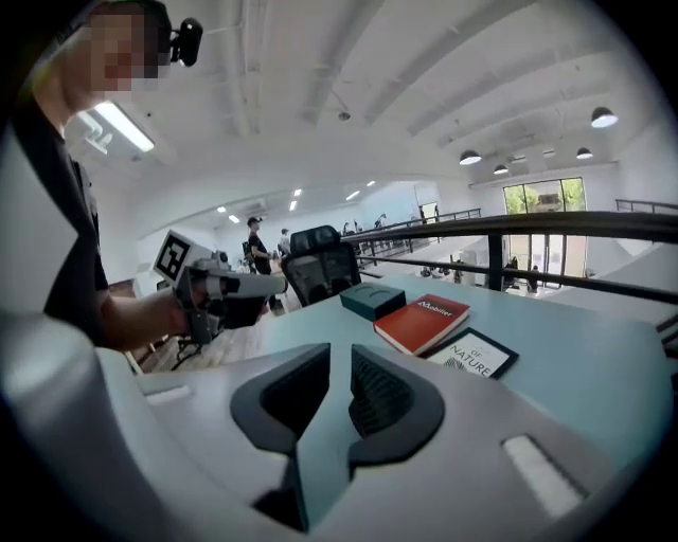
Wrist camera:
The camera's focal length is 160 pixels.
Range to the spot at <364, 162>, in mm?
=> 3265 mm
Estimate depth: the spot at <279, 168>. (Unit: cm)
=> 261.3 cm
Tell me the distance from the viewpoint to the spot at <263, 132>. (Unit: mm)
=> 2364 mm
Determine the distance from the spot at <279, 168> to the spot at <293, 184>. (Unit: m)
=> 0.422 m
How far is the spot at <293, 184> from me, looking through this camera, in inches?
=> 108.9 in
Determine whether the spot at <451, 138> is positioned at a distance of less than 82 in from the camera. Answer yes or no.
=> no
